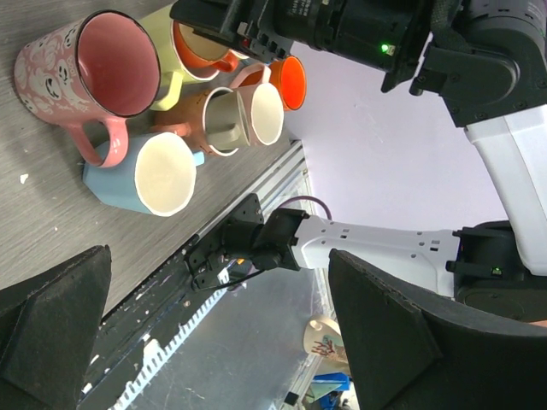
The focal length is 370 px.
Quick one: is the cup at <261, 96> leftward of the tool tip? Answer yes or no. no
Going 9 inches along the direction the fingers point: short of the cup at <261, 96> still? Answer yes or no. yes
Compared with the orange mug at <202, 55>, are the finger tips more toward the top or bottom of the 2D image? The finger tips are closer to the bottom edge than the orange mug at <202, 55>.
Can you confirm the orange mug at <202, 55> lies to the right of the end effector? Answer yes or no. no
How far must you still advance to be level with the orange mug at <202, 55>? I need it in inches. That'd be 10.9 inches.
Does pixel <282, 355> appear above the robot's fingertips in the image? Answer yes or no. No.
